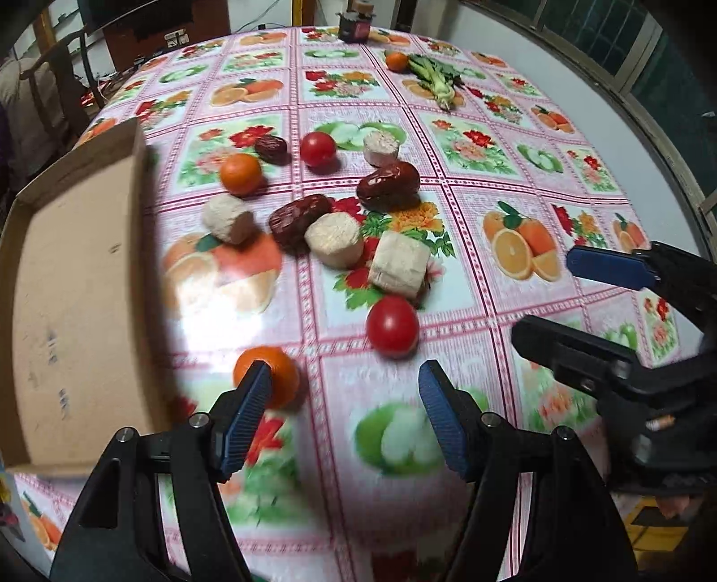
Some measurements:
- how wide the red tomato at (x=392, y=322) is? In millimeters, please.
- For the red tomato at (x=392, y=322), the width is 28mm.
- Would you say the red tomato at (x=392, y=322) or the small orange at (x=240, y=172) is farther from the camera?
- Depth comparison of the red tomato at (x=392, y=322) and the small orange at (x=240, y=172): the farther is the small orange.
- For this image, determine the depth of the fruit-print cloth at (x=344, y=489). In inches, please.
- The fruit-print cloth at (x=344, y=489) has a depth from the camera of 5.1in.
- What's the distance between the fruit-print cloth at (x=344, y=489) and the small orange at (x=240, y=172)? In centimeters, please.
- The distance of the fruit-print cloth at (x=344, y=489) from the small orange at (x=240, y=172) is about 21.9cm.
